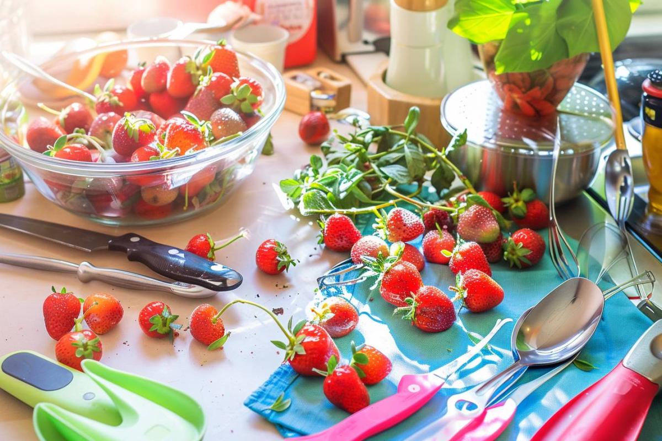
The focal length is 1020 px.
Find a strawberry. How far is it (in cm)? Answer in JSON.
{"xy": [429, 310], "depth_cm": 77.1}
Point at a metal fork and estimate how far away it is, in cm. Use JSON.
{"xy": [553, 223], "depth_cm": 84.7}
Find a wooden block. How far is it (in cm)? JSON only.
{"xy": [400, 107], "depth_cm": 99.1}
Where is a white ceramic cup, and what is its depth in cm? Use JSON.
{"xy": [262, 42], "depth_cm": 113.4}
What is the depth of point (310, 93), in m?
1.07
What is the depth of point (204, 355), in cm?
76.7
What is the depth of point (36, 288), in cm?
83.1
